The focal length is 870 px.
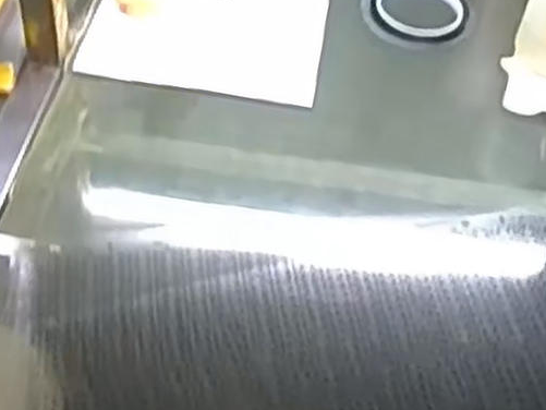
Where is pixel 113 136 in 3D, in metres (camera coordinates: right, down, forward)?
(-0.132, -0.057, 0.715)

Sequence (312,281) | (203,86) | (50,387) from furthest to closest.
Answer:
(203,86)
(312,281)
(50,387)

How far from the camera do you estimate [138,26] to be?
2.624ft

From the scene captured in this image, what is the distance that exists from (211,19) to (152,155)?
18.7cm

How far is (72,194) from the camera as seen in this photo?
0.668 m

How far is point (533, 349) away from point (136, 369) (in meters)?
0.273

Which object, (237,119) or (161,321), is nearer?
(161,321)

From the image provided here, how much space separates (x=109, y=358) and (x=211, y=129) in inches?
9.06

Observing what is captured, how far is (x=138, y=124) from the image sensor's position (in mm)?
727

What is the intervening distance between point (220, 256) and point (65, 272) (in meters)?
0.113

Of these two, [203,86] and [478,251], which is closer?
[478,251]

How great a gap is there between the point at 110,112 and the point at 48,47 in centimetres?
8.7

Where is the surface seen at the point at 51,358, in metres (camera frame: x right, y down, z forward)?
(-0.148, 0.102, 0.578)

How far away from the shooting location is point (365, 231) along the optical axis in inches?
26.37

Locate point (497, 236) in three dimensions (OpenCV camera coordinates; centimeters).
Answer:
(17.3, 2.4, 67.7)

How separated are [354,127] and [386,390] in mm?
245

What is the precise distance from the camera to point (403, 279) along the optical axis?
64.3cm

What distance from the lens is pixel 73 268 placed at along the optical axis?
624mm

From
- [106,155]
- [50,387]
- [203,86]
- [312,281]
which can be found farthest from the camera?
[203,86]

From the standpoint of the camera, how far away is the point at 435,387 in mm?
587

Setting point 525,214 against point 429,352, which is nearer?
point 429,352

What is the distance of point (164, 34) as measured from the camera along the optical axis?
803 mm

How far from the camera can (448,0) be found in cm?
85.8
